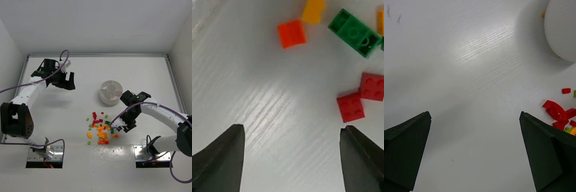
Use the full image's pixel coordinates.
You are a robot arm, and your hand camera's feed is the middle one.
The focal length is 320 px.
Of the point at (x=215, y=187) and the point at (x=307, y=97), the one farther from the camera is the point at (x=307, y=97).
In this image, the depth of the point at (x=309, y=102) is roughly 9 in.
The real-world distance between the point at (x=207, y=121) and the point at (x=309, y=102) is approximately 3 in.
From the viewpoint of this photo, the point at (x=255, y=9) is 8 in away.
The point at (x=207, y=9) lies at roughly 8 in from the camera.
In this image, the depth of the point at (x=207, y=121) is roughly 9 in.
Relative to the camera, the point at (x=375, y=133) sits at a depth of 9 in.
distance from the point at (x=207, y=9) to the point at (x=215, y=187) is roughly 6 in
